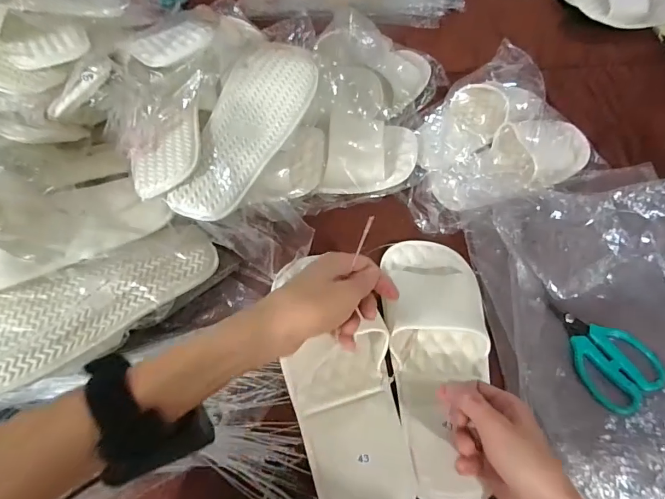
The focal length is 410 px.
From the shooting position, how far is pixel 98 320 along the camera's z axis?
416 millimetres

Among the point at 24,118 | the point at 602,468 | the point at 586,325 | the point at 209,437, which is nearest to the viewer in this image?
the point at 209,437

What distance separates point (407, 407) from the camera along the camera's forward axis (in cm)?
39.9

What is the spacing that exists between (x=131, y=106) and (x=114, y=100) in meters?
0.036

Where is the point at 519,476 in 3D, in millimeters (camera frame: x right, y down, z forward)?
(138, 167, 290)

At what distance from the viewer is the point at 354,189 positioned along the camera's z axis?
541 mm

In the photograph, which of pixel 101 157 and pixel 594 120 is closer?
pixel 101 157

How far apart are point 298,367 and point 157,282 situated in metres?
0.173

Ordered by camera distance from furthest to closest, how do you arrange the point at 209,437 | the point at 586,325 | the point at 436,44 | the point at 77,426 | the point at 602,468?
the point at 436,44
the point at 586,325
the point at 602,468
the point at 209,437
the point at 77,426

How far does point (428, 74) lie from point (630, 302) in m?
0.437

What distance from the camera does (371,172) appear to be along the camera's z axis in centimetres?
54.2

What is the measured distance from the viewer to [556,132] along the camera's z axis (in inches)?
21.71

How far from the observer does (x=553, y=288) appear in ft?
1.468

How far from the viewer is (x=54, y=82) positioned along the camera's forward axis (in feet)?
1.568

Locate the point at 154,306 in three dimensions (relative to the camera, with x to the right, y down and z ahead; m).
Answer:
(-0.174, 0.056, 0.420)

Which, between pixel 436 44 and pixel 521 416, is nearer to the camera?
pixel 521 416

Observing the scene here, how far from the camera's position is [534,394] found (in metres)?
0.390

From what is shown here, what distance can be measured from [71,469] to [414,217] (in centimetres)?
40.3

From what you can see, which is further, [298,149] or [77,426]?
[298,149]

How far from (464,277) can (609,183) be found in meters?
0.244

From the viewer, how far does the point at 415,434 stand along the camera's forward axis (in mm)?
385

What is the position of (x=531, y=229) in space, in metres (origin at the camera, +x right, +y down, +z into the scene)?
(0.234, -0.023, 0.463)

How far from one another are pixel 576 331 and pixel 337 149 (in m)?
0.354
